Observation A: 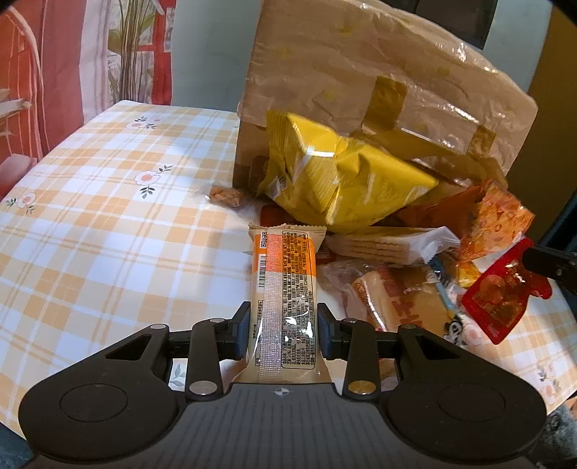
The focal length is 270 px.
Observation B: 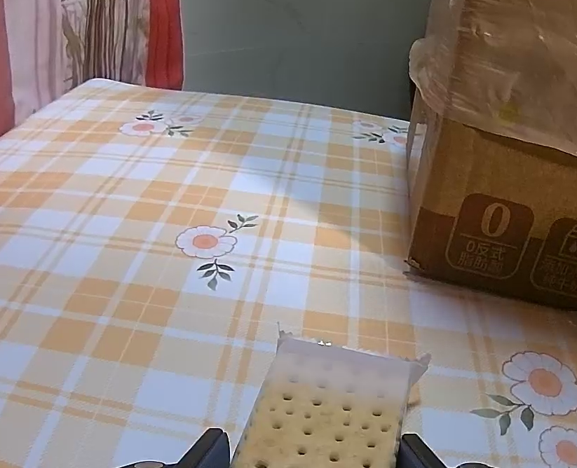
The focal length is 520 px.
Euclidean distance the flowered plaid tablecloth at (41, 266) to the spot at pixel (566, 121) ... 0.246 meters
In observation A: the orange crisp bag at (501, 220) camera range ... 0.178 meters
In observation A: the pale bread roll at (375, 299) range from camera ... 0.171 meters
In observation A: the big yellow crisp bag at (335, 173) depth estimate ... 0.170 meters
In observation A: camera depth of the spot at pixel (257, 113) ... 0.216 meters
